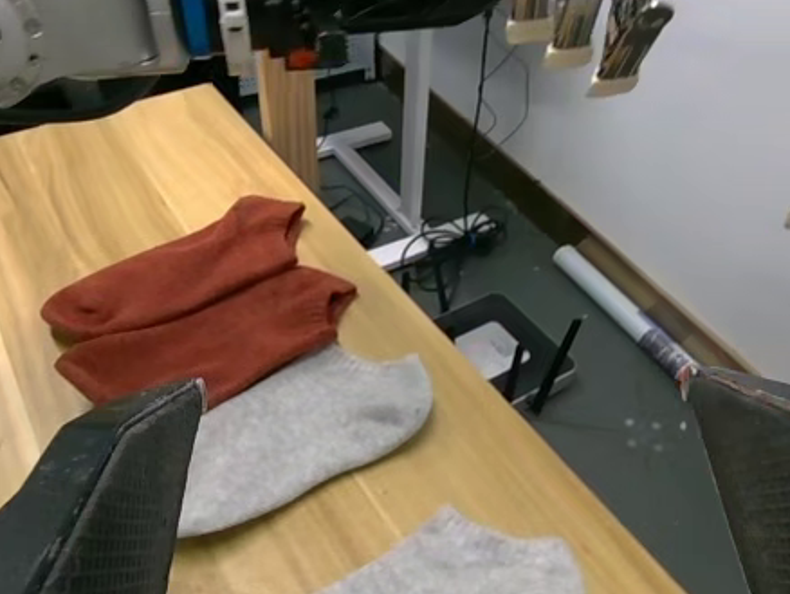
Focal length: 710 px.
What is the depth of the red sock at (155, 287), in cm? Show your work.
Physical span ≈ 19.1 cm
Edge pixels: (60, 335), (302, 214)
Apparent span = √((302 − 60)² + (335 − 214)²) = 271 px
Depth = focal length × physical span / apparent span = 710 × 19.1 / 271 = 50.0 cm
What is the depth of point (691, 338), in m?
1.24
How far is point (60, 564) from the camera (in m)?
0.06
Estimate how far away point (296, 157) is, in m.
0.65
